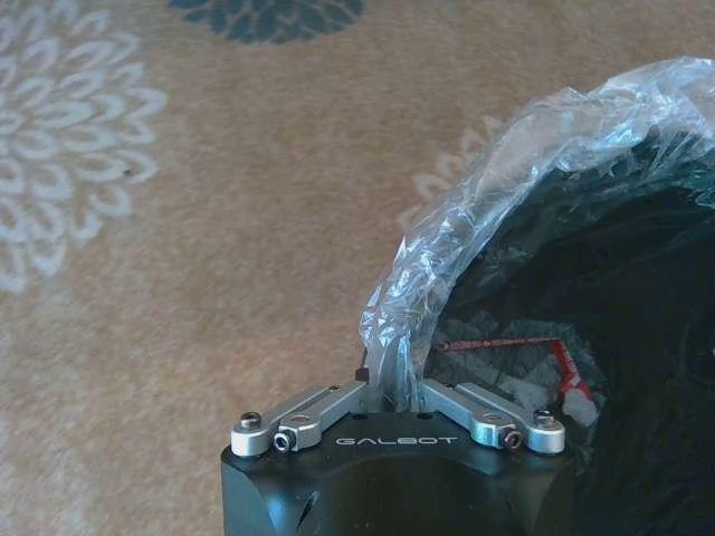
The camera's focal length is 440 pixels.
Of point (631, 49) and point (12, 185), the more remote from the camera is point (631, 49).
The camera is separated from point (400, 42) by 623 millimeters.
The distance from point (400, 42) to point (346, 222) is 289 millimeters.
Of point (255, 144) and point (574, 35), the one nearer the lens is point (255, 144).
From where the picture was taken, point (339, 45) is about 611 millimeters away.
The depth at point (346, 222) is 539 millimeters.
